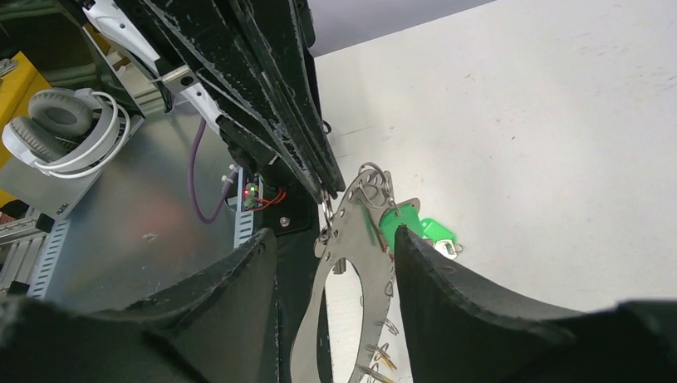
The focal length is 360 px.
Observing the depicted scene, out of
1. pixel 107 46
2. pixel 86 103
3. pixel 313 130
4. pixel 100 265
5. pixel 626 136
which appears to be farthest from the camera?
pixel 86 103

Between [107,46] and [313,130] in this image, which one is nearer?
[313,130]

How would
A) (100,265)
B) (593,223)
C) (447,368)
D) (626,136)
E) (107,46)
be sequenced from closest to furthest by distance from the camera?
(447,368) < (593,223) < (626,136) < (100,265) < (107,46)

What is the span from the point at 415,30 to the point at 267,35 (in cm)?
57.9

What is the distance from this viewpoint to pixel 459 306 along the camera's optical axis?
0.232 feet

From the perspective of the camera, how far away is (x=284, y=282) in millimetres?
458

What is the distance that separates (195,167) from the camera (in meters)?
0.618

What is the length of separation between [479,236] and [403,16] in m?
0.478

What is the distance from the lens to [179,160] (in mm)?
636

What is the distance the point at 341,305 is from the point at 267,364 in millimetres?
108

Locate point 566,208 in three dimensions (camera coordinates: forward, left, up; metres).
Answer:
(0.402, -0.257, -0.020)

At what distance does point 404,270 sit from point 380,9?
0.668 metres

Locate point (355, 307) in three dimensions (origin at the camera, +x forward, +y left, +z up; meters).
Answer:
(0.415, -0.019, -0.135)

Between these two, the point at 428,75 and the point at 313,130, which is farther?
the point at 428,75

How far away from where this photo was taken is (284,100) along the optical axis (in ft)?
0.443

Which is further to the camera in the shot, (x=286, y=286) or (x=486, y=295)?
(x=286, y=286)

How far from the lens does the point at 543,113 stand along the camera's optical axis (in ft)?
1.554

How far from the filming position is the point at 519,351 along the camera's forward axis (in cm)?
4.9

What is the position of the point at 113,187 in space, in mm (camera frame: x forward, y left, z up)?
(652, 413, 8)

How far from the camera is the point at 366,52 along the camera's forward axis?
25.12 inches

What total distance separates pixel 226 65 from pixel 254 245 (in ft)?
0.209

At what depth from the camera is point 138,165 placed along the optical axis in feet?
2.175

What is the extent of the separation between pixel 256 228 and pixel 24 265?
1.471 feet
